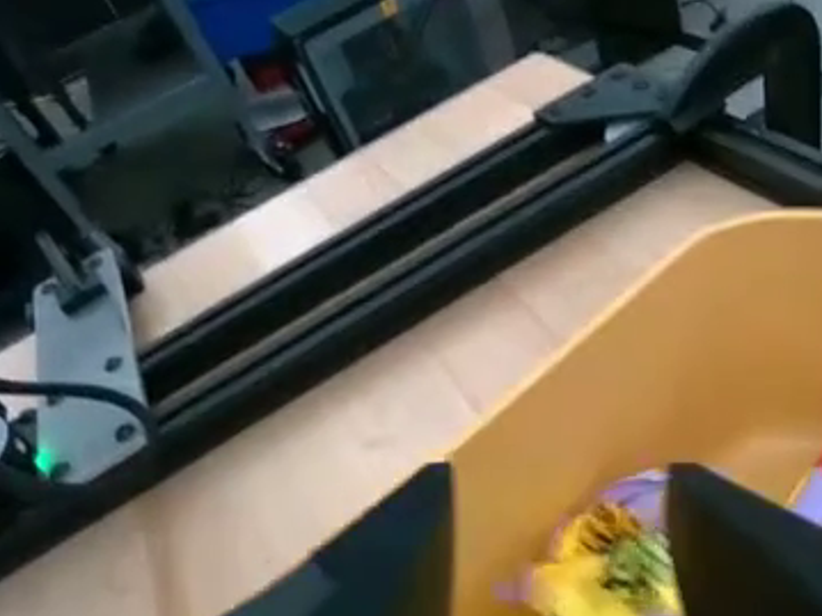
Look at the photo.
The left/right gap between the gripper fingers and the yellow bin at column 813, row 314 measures 8.1cm to the right.
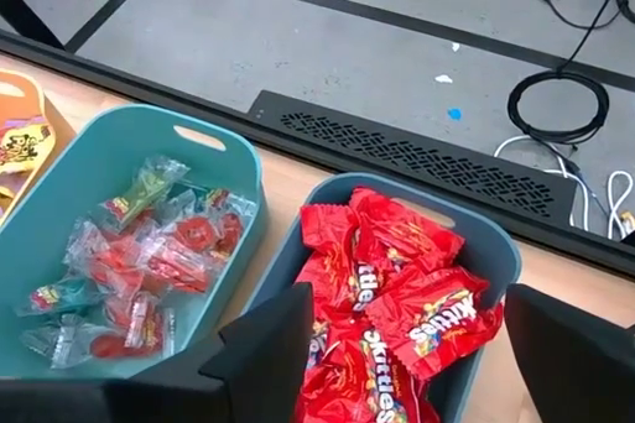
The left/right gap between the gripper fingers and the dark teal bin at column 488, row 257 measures 6.5cm to the right.
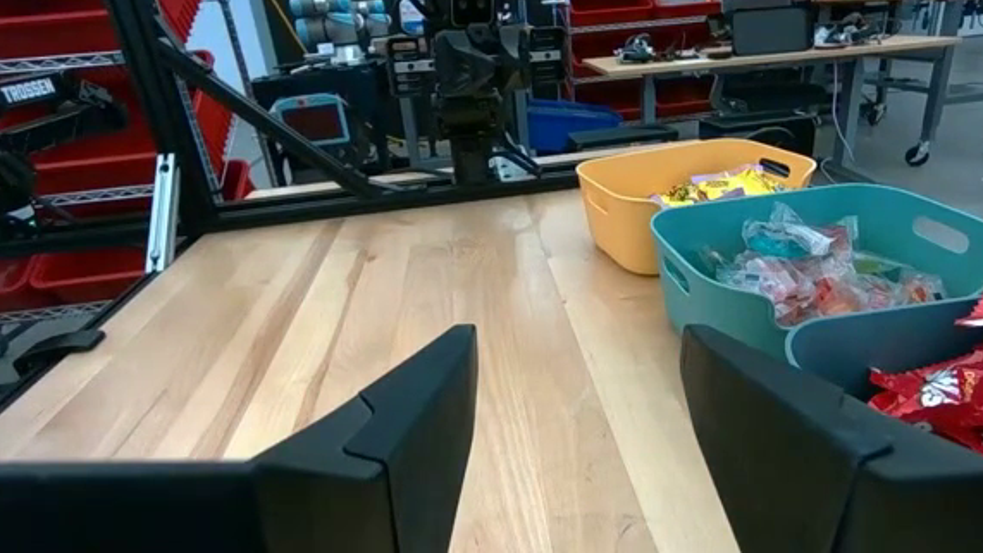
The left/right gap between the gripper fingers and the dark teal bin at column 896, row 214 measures 27.2cm to the right.
